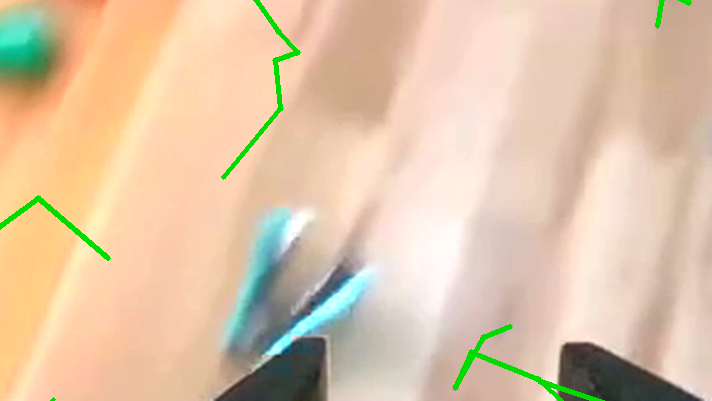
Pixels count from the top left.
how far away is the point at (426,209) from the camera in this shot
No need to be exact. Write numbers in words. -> thirty-two centimetres
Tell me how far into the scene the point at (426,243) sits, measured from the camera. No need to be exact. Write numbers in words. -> thirty-one centimetres
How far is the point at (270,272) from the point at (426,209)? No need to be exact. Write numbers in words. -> seven centimetres
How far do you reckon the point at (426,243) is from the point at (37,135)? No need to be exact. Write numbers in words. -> sixteen centimetres
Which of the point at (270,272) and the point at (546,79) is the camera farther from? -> the point at (546,79)
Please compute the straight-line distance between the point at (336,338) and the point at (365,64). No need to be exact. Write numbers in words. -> twelve centimetres
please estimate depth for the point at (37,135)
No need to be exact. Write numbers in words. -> thirty-two centimetres
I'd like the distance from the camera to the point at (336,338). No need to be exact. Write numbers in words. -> thirty centimetres
